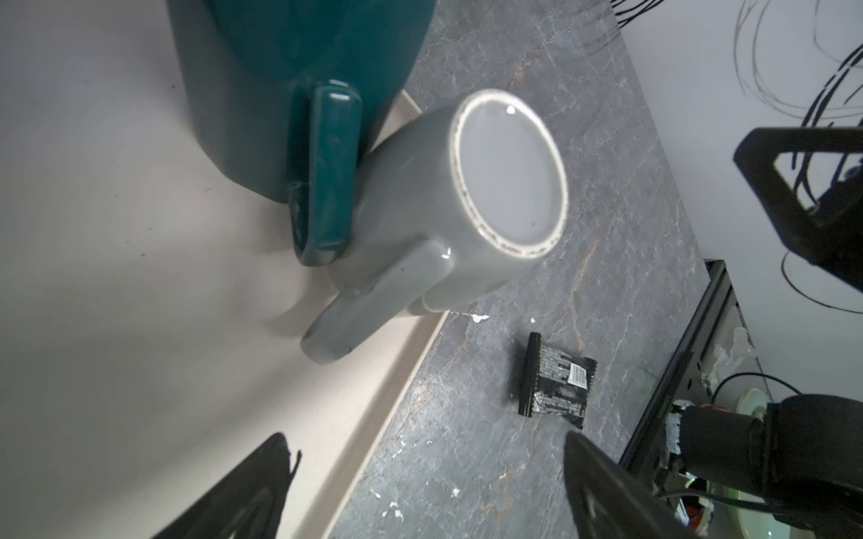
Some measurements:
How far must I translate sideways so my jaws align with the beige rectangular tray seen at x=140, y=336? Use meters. My estimate is 0.116 meters to the left.
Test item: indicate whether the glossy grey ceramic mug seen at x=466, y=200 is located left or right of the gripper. Going by the photo, right.
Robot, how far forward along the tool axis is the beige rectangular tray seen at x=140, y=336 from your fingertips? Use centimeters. 3.9 centimeters or so.
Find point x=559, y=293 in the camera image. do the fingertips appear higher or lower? In the camera image, the fingertips appear lower than point x=559, y=293.
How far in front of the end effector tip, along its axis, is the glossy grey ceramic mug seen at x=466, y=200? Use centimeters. 2.3 centimeters from the fingertips.
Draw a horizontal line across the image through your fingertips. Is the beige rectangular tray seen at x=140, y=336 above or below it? The beige rectangular tray seen at x=140, y=336 appears above the fingertips in the image.
